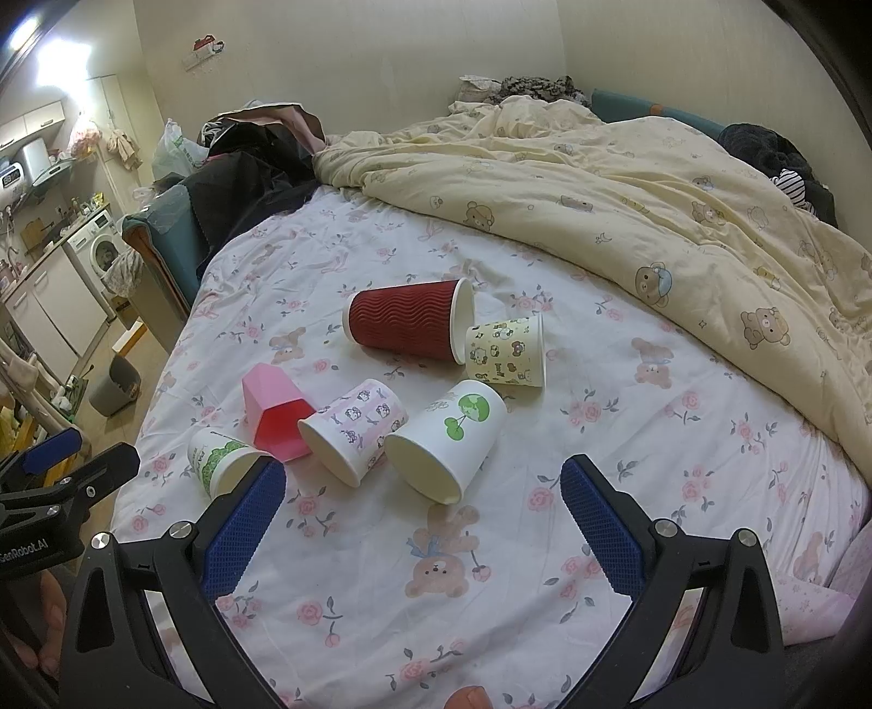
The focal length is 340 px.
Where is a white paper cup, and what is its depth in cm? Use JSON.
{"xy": [440, 449], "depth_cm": 20.9}
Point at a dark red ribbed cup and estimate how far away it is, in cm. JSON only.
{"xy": [422, 318], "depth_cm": 30.8}
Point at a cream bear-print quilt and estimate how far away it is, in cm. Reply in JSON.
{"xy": [370, 594], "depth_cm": 19.8}
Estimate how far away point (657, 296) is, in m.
0.31
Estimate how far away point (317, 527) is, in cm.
24.4
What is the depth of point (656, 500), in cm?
19.7
